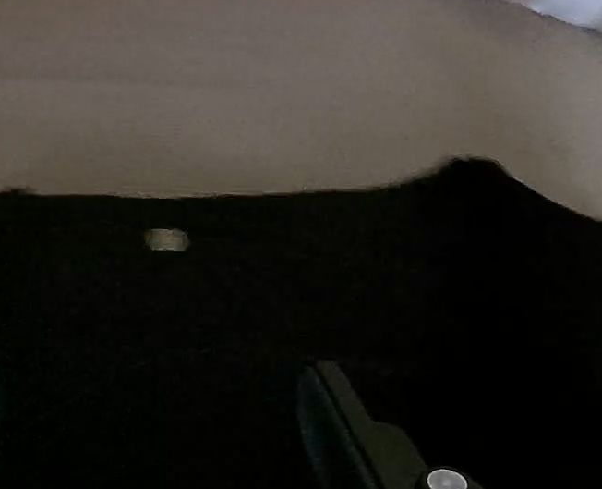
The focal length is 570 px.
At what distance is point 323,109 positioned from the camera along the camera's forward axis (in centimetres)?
35.7

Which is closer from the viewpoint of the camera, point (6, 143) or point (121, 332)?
point (121, 332)

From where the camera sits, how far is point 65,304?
18.8 centimetres

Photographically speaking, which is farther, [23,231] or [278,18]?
[278,18]

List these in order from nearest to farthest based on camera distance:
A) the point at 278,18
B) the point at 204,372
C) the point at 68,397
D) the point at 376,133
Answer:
the point at 68,397 < the point at 204,372 < the point at 376,133 < the point at 278,18

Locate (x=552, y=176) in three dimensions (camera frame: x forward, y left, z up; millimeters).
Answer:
(404, -195, 48)

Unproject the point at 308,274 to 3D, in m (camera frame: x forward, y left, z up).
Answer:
(0.245, -0.004, -0.013)

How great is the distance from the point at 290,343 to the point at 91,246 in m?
0.085

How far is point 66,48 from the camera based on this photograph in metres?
0.320

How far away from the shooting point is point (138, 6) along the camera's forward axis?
368 millimetres

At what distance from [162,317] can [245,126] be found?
0.515 ft

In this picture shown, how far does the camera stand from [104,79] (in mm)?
313

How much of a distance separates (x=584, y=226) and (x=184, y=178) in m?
0.262

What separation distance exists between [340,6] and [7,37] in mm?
271

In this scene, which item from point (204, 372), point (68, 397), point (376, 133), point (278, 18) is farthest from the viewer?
point (278, 18)

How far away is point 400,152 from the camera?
0.355 meters

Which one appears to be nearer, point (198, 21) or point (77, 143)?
point (77, 143)

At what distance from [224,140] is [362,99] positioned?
4.49 inches

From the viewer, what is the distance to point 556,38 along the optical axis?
22.88 inches

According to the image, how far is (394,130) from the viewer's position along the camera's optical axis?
14.48 inches

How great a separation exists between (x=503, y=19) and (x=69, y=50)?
0.450 m

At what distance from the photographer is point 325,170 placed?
0.323 m

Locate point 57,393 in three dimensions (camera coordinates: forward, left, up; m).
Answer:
(0.170, 0.078, -0.050)
